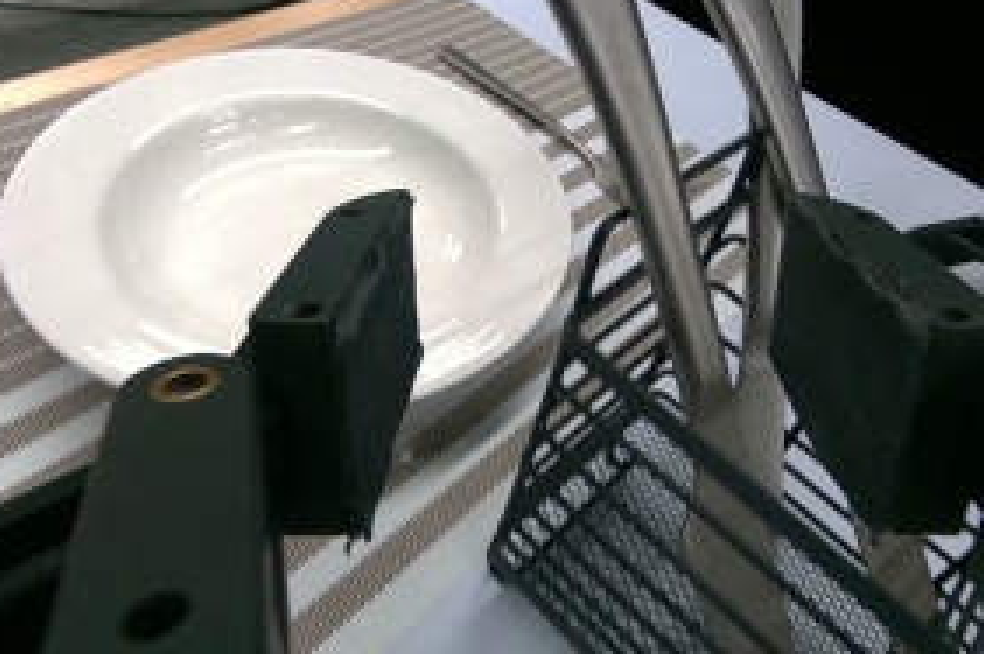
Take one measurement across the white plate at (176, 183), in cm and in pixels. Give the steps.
True size ≈ 20.6 cm
Opposite edges: (2, 207), (568, 233)
Apparent size = √((568 - 2)² + (233 - 207)²) = 567 px
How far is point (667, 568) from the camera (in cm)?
25.3
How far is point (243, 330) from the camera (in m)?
0.277
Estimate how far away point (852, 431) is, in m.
0.088
